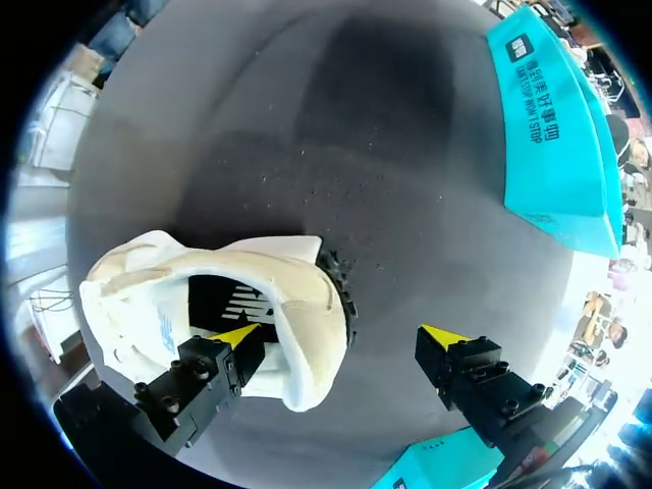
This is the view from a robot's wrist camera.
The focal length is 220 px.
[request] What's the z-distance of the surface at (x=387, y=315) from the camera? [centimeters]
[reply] 19.7 cm
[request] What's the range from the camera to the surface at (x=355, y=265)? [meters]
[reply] 0.186 m
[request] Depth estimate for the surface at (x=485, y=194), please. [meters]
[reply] 0.197 m
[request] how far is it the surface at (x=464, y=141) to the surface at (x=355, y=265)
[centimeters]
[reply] 18.2 cm
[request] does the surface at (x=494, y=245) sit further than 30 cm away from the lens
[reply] nope
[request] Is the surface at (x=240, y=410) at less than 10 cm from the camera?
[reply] nope
